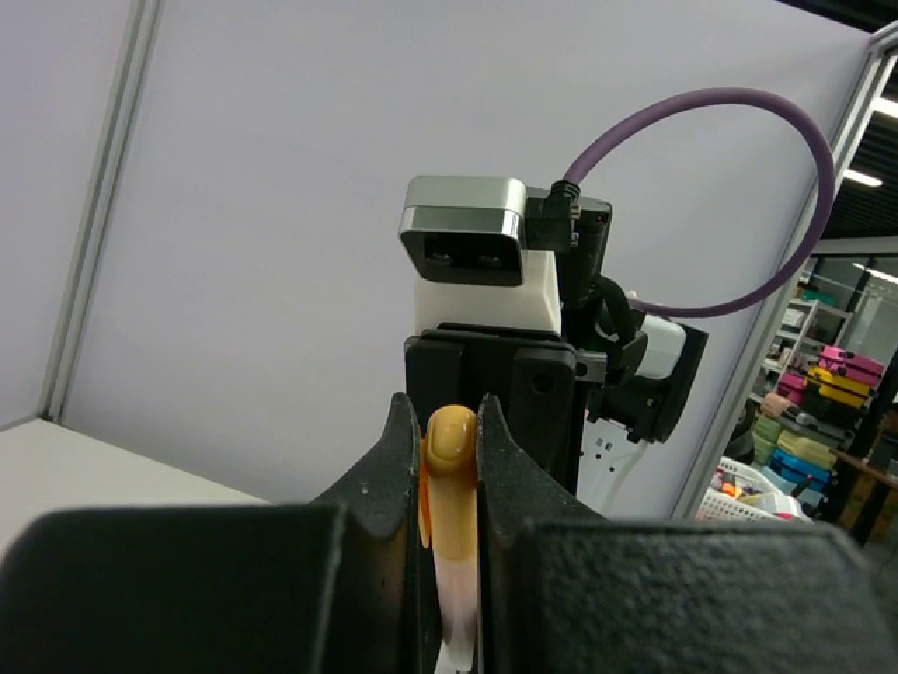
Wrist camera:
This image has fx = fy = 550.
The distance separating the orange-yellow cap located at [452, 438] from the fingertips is 2.3 cm.
